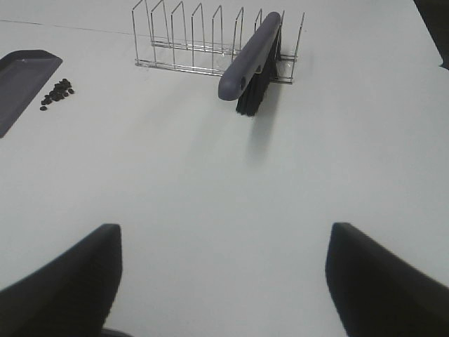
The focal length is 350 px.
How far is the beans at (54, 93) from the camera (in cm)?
58.3
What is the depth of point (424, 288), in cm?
7.9
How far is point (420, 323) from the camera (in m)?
0.07
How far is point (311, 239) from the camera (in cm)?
41.5
